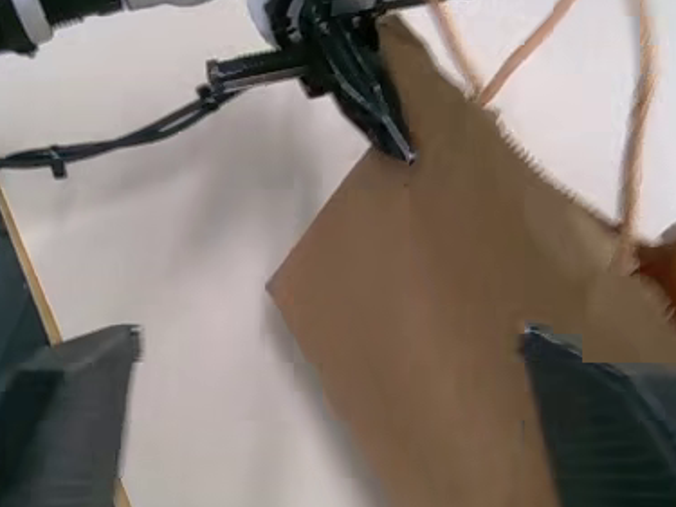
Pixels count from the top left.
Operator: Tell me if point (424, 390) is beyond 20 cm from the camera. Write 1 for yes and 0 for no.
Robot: 1
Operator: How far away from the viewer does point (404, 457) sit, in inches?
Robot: Roughly 10.8 in.
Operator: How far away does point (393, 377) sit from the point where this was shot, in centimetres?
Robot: Roughly 27.9 cm.
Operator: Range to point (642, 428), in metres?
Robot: Roughly 0.073 m.
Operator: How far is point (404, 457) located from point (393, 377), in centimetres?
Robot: Roughly 3.1 cm.
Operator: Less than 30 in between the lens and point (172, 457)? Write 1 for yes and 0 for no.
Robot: 1
